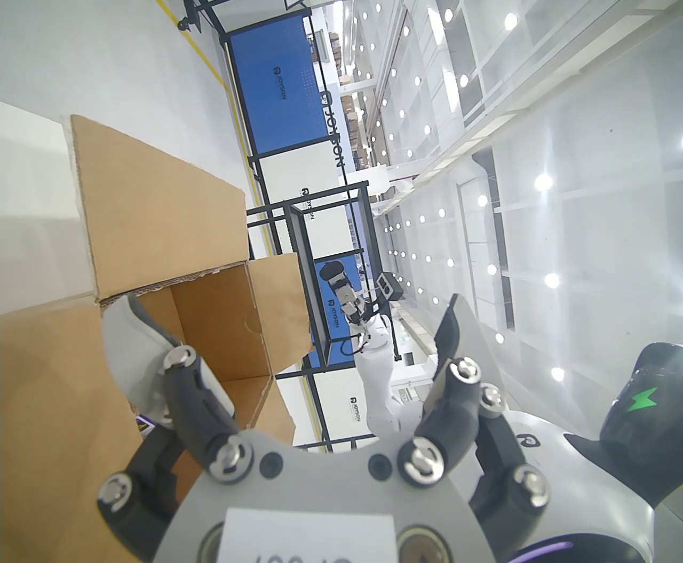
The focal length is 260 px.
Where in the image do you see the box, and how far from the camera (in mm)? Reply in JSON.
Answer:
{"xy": [155, 207], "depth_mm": 210}

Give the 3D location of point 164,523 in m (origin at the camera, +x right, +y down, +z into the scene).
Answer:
(-0.043, 0.063, 0.062)

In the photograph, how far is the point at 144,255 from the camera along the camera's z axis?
0.198m

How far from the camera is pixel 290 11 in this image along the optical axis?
261.8 centimetres

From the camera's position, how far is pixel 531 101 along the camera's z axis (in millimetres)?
3384

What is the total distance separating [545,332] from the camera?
3.909m

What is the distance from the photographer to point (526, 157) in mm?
3654

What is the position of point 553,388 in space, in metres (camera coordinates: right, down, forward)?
(3.646, 1.646, 3.894)

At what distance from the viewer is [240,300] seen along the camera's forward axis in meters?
0.465

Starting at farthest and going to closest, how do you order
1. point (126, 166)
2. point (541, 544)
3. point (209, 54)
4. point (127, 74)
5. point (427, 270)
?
point (427, 270), point (209, 54), point (127, 74), point (541, 544), point (126, 166)

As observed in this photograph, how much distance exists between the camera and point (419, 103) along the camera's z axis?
494.7 centimetres

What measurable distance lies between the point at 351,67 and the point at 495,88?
10.668ft

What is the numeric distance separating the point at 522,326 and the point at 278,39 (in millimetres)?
5489

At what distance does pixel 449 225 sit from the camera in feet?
17.882

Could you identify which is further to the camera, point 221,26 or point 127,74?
point 221,26

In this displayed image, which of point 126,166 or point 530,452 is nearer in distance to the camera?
point 126,166

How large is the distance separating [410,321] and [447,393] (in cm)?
682.0

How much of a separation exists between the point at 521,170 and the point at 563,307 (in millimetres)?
2152
